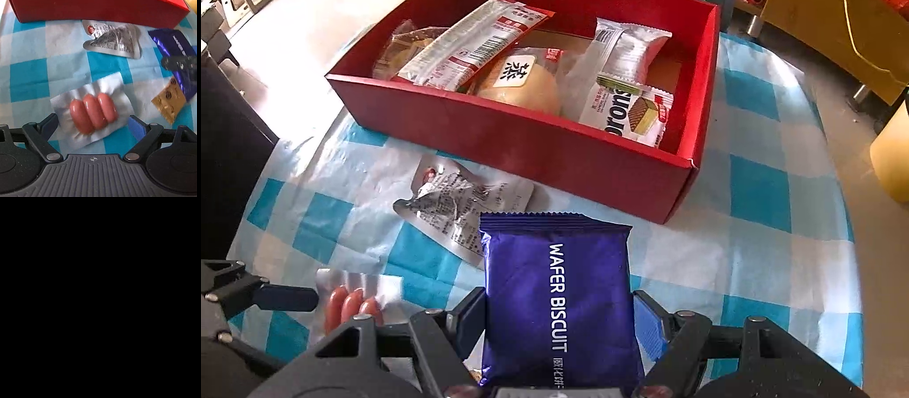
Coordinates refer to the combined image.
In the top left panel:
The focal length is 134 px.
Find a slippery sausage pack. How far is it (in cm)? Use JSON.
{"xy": [92, 108], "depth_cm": 15.1}
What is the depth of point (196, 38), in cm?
24.1
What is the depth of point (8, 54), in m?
0.163
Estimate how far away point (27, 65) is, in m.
0.165
